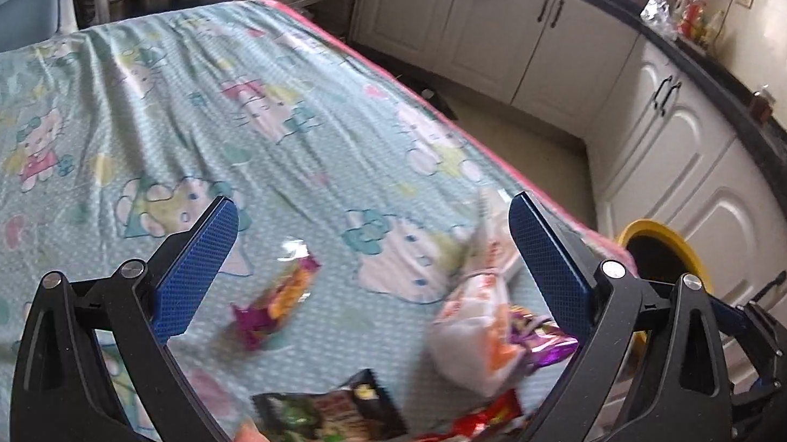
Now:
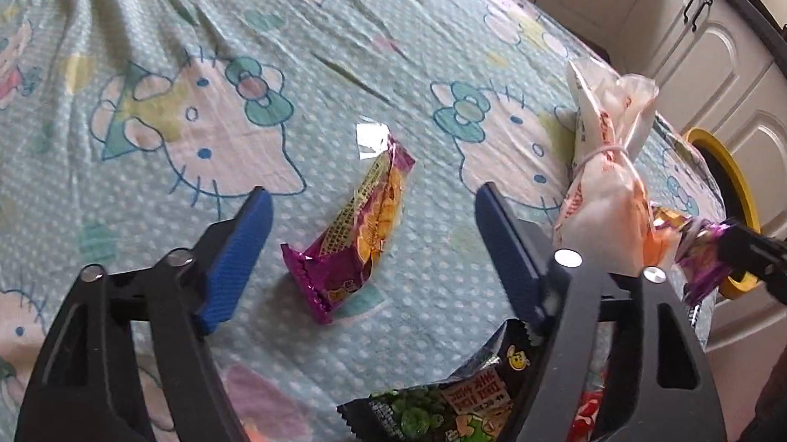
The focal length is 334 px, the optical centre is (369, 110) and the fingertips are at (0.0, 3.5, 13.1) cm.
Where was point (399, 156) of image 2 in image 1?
[308, 261]
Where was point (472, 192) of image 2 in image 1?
[361, 287]
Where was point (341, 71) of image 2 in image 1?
[285, 198]
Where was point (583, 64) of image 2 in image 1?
[493, 190]
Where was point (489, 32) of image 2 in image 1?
[408, 166]
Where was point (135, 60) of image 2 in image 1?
[146, 171]
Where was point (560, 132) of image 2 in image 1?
[452, 246]
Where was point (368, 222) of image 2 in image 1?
[279, 297]
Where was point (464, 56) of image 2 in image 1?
[379, 188]
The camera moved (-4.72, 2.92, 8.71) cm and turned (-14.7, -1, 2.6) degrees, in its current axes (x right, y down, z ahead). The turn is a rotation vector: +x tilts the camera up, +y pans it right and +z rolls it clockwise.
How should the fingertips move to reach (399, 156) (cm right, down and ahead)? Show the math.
Match in image 1: (308, 261)
Lens distortion: too large to triangulate
Depth ≈ 13.8 cm
Right of the camera = (x - centre x) · depth / focal length = (399 - 369) · 13.8 / 334 = 1.2 cm
Down from the camera = (y - centre y) · depth / focal length = (156 - 110) · 13.8 / 334 = 1.9 cm
From the fingertips = (right, down, depth) - fingertips = (1.2, 1.9, 13.8) - (0.0, 3.5, 13.1) = (1.2, -1.6, 0.7) cm
Would closing now pinch that exact spot? maybe
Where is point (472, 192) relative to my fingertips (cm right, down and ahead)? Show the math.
Match in image 1: (361, 287)
Lens distortion: noticeable, but triangulation still works here
Without the rotation = (361, 287) rotated by (14.7, 1, -2.6) degrees = (373, 189)
Disparity in x = 373 - 472 = -99 px
Pixels from centre = 373 - 369 = 4 px
Depth = (focal length · move right - pixels from centre · move ahead) / disparity = (334 · (-4.72) - 4 · 8.71) / (-99) = (-1576.48 - 34.84) / (-99) = -1611.32 / (-99) = 16.3 cm
Right of the camera ≈ 5.3 cm
Down from the camera ≈ 4.2 cm
From the fingertips = (right, down, depth) - fingertips = (5.3, 4.2, 16.3) - (0.0, 3.5, 13.1) = (5.3, 0.7, 3.2) cm
Would closing now pinch that exact spot? no
